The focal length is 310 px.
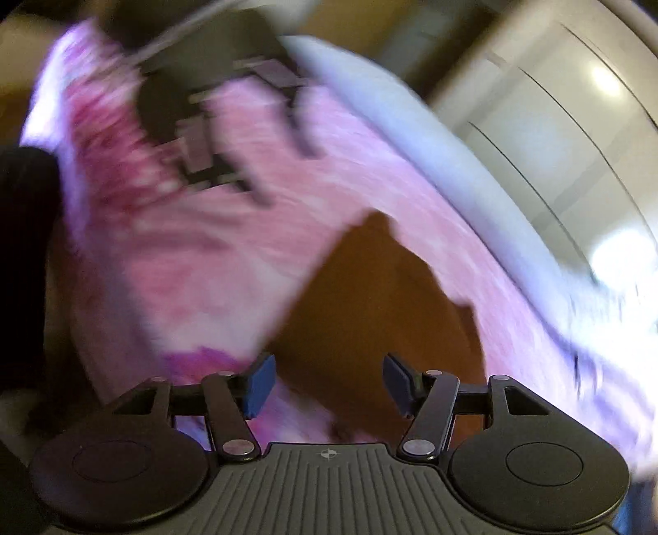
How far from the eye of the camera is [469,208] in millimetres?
714

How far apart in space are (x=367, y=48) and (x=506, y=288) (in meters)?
2.065

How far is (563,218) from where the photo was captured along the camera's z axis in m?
1.436

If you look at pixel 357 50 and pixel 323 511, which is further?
pixel 357 50

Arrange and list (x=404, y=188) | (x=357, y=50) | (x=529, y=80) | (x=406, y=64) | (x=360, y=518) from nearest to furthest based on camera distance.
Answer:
(x=360, y=518) → (x=404, y=188) → (x=529, y=80) → (x=357, y=50) → (x=406, y=64)

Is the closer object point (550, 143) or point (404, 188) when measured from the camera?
point (404, 188)

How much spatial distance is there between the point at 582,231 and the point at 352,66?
1588mm

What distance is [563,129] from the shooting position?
1251 mm

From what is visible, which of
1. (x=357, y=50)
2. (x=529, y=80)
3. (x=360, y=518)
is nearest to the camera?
(x=360, y=518)

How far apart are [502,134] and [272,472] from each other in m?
2.029

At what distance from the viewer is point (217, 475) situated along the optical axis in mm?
46

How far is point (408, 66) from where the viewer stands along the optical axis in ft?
7.050

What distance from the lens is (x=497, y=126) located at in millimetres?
1500

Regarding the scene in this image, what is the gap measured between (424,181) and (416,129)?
0.197 metres

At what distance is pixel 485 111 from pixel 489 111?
0.079 ft

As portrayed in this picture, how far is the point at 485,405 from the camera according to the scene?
0.264ft

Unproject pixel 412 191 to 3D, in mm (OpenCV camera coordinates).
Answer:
(148, -178, 545)

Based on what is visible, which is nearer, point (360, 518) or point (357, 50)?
point (360, 518)

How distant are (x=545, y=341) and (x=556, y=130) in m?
1.500

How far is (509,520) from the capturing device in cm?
3.3

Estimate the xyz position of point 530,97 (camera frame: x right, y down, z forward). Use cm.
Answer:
(117.9, -112.6, 129.9)

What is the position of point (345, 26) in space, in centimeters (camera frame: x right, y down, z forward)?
(8.1, -170.2, 148.5)

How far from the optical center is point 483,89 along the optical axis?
144.3 centimetres
